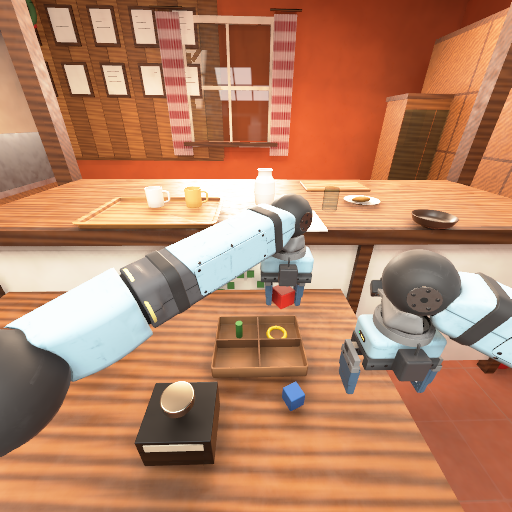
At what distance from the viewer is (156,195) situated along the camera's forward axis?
1252 mm

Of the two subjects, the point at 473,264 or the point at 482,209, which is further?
the point at 482,209

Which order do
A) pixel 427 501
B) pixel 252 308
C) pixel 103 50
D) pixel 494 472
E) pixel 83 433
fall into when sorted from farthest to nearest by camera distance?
pixel 103 50, pixel 494 472, pixel 252 308, pixel 83 433, pixel 427 501

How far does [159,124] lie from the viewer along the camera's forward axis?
13.321 ft

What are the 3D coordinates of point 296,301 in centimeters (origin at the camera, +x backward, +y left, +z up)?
(-49.4, -8.1, -9.2)

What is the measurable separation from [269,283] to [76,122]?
16.826ft

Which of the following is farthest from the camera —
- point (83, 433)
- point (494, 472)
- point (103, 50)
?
point (103, 50)

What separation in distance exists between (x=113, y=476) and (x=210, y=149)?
444.6 cm

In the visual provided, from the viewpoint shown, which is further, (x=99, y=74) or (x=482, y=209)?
(x=99, y=74)

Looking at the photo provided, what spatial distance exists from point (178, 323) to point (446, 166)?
337.2cm

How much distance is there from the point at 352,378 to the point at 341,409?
332 mm

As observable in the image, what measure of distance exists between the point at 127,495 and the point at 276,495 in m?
0.276

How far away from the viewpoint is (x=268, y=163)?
4427 millimetres

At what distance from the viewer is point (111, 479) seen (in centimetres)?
47.4

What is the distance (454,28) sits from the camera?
3.602 metres

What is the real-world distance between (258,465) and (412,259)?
504 mm

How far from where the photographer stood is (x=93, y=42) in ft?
11.626

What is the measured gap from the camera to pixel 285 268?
1.402ft

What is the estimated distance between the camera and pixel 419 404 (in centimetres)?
145.4

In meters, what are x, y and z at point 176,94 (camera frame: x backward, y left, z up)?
(-3.819, 1.236, 2.511)

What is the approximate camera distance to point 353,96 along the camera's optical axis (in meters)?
3.972

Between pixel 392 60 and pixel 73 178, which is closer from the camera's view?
pixel 73 178

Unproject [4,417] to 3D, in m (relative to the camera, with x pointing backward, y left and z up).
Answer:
(-0.182, 0.186, -0.119)
